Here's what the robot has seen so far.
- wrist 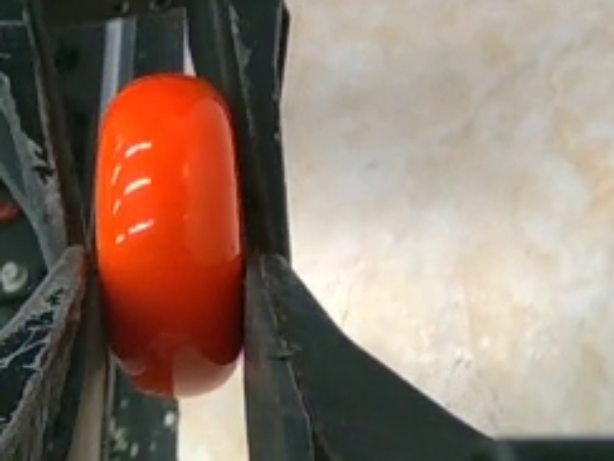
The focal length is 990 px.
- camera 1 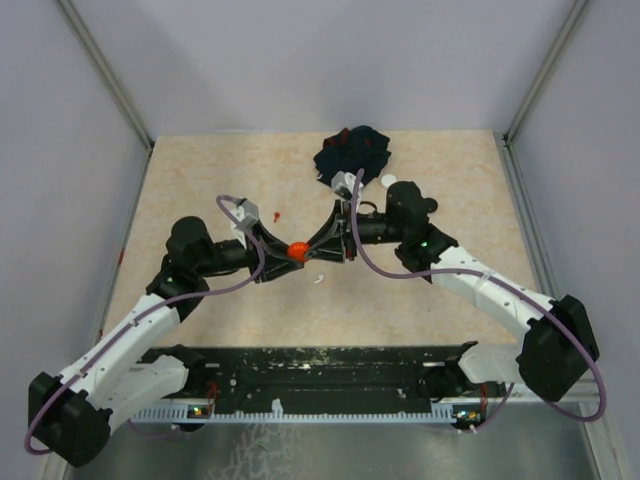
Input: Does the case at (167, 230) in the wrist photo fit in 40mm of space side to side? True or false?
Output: True.
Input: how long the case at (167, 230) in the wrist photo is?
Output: 46mm.
